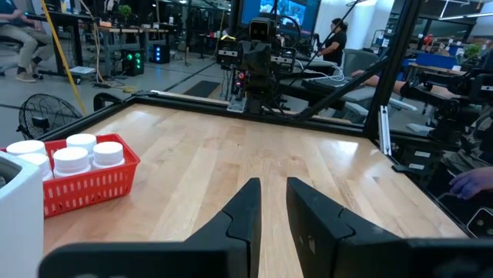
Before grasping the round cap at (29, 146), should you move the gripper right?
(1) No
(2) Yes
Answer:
1
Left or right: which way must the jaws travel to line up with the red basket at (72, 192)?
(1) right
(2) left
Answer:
2
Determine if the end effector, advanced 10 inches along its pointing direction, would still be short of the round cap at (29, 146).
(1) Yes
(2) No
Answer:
2
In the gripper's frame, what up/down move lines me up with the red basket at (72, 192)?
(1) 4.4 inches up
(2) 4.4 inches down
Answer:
2
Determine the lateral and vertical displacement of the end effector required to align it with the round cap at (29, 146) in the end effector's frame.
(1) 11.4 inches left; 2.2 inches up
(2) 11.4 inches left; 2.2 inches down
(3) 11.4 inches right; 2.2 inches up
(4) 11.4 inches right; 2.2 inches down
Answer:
2
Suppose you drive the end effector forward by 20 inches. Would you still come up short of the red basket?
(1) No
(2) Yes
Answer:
1
